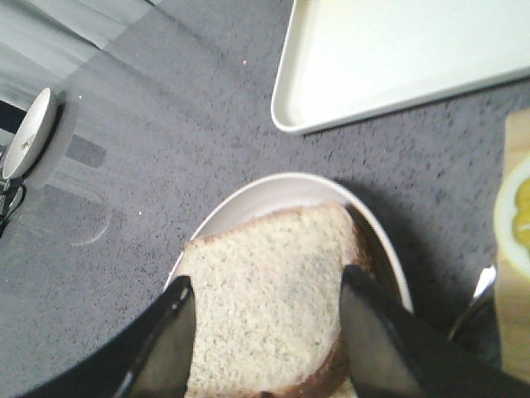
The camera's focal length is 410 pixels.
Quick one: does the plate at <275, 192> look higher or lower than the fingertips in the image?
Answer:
higher
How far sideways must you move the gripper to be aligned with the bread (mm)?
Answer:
2 mm left
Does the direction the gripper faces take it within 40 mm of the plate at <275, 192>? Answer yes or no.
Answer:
yes
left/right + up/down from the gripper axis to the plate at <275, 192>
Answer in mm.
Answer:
4 mm right / 21 mm down
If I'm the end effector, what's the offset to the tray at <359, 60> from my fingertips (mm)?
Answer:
61 mm right / 56 mm up / 190 mm forward
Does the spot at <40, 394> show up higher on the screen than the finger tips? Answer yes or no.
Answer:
no
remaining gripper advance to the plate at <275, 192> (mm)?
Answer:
141 mm
